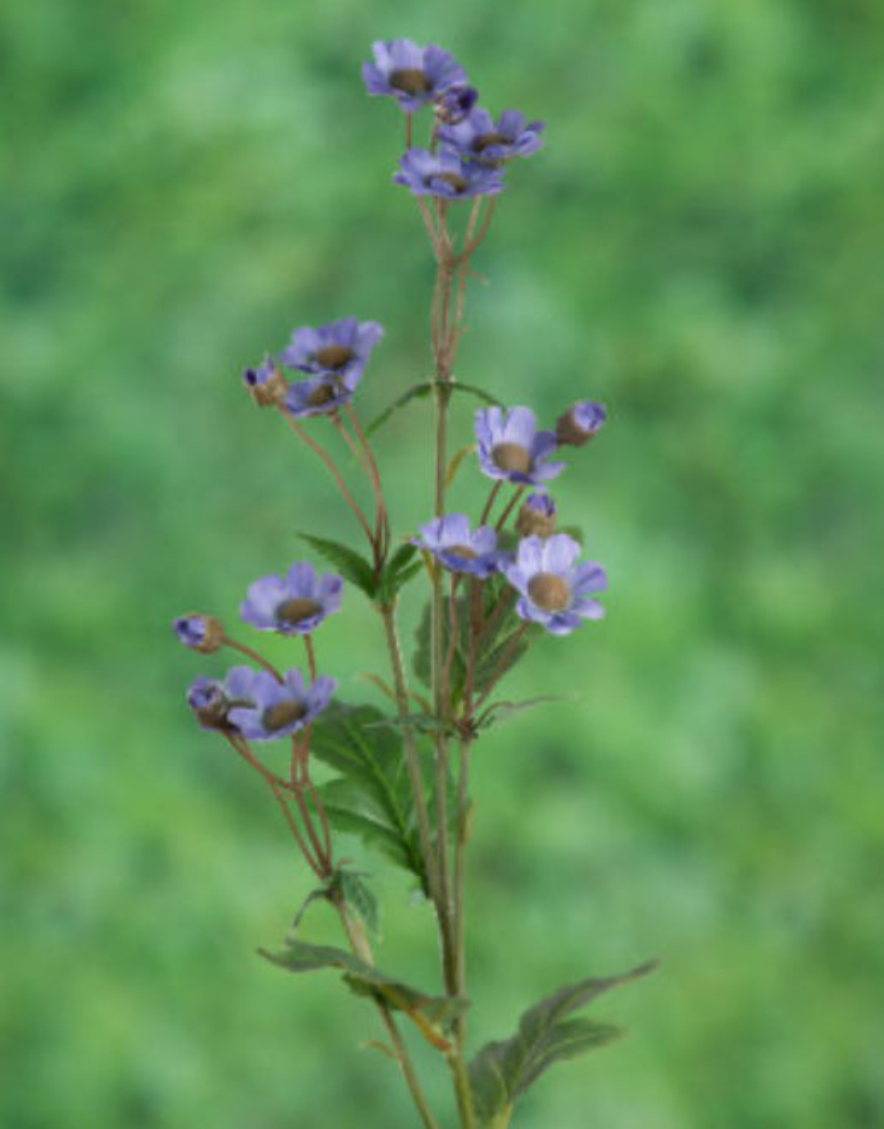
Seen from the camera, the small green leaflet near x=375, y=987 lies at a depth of 1.067 metres.
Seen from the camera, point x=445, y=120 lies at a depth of 1.073 metres.
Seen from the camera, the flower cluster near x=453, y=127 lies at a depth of 1.080 metres.
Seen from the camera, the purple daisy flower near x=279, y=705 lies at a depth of 1.050 metres.
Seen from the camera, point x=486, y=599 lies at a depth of 1.128 metres.
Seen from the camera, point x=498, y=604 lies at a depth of 1.115 metres.
